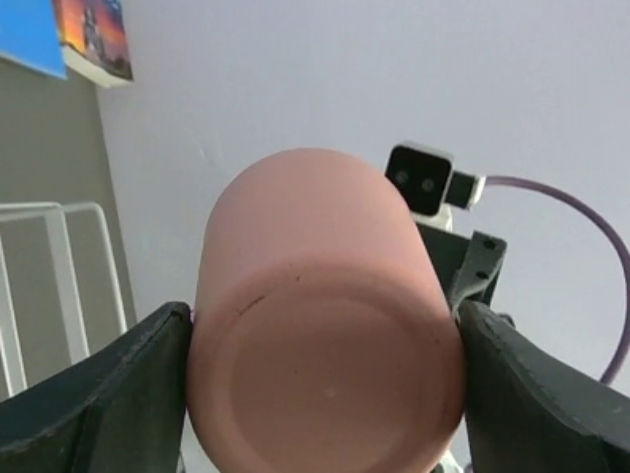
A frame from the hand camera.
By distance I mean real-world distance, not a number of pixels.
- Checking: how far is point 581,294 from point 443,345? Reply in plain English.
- About 30.1 inches.
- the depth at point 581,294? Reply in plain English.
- Roughly 32.0 inches from the viewpoint.
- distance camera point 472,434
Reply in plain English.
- Around 5.0 inches.
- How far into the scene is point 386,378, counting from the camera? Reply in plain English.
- It's 4.9 inches away.
